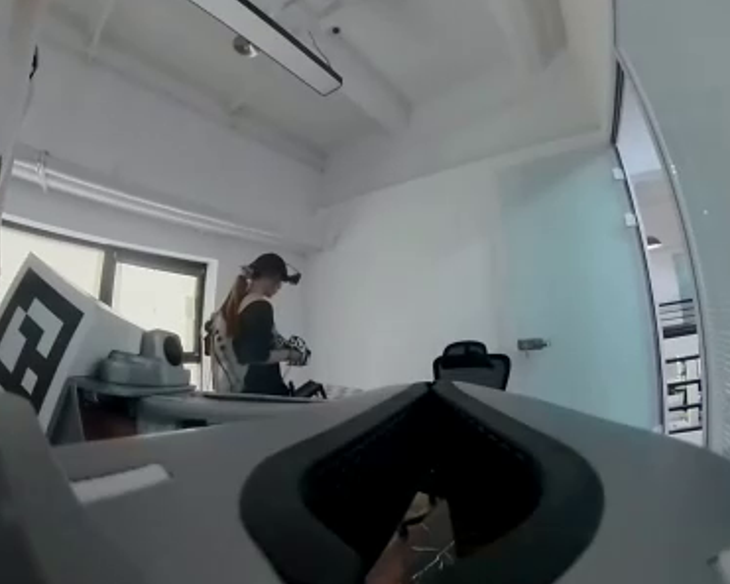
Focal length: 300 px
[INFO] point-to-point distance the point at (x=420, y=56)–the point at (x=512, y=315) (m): 2.4
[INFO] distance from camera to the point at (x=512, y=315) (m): 1.9
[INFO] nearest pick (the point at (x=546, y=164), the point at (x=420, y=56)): point at (x=546, y=164)
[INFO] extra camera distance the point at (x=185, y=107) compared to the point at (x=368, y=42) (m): 0.4
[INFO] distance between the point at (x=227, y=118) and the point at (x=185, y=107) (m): 0.4
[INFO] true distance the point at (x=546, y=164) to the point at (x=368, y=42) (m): 1.8
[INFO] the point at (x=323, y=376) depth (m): 3.2
